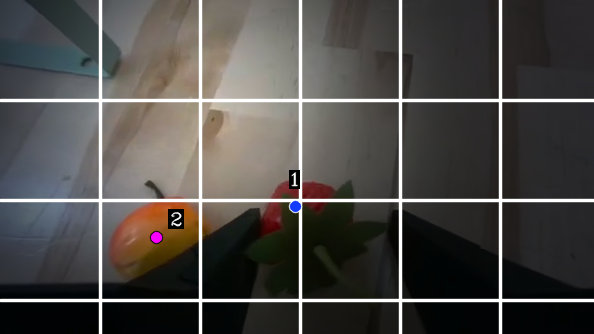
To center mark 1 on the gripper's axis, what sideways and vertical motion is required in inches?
Left 0.4 inches, up 0.6 inches
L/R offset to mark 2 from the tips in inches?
Left 2.2 inches
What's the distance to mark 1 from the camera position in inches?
Approx. 3.4 inches
